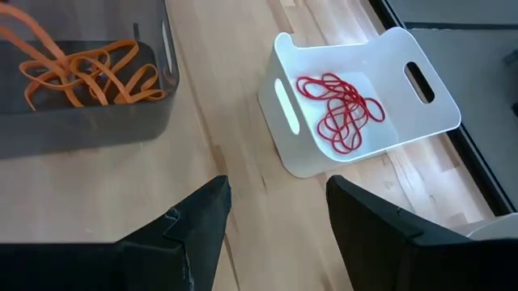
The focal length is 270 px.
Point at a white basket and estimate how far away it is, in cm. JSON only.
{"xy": [367, 64], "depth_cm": 36.2}
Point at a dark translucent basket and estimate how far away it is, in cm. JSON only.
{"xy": [85, 24], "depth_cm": 27.2}
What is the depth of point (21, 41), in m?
0.248
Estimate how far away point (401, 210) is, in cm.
7.5
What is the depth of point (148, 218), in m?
0.231
